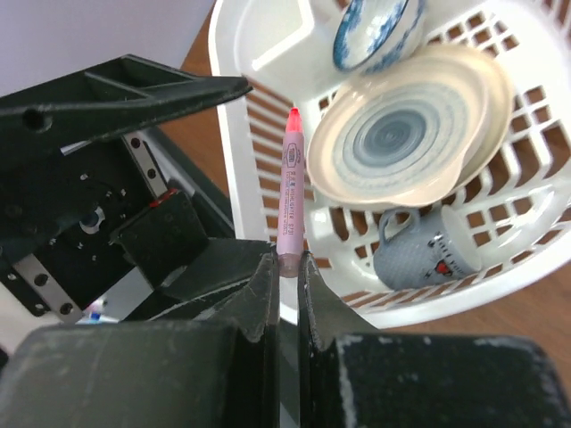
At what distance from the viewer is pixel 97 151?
184 millimetres

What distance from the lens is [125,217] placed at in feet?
0.652

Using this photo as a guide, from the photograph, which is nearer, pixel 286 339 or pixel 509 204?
pixel 509 204

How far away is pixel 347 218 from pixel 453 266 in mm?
125

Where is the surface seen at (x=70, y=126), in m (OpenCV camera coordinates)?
(-0.086, -0.036, 0.135)

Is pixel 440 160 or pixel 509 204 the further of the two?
pixel 509 204

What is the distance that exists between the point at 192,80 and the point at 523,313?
35.2cm

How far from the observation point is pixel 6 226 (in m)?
0.147

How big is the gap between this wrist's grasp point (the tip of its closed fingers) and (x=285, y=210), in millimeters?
22

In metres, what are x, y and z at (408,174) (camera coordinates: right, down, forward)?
(0.106, -0.041, 0.321)

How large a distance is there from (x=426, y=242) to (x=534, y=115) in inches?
6.77

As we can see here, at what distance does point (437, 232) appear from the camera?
1.023ft

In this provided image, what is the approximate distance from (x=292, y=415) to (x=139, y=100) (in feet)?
1.402

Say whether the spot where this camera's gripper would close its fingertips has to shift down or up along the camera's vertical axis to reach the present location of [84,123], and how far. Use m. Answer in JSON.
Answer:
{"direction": "up", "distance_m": 0.055}

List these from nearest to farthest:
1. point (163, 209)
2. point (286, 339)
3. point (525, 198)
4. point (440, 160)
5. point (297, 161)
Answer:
point (297, 161), point (163, 209), point (440, 160), point (525, 198), point (286, 339)

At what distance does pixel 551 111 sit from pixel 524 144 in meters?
0.038

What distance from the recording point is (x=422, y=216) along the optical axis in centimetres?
34.0

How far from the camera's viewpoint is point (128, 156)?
195 millimetres

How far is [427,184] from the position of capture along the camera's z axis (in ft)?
0.936

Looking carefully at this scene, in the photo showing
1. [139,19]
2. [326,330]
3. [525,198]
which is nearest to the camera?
[326,330]

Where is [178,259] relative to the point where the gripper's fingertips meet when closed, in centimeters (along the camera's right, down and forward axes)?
(-6.9, 0.7, 6.9)

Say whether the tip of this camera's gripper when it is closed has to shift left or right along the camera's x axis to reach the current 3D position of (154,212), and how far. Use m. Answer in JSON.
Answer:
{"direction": "left", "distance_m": 0.078}

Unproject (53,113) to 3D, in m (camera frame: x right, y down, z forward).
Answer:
(-0.090, -0.040, 0.131)

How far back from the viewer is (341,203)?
1.124ft

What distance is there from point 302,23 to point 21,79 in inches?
19.11

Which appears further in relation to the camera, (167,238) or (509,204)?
(509,204)

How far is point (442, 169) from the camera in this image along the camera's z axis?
0.290 meters
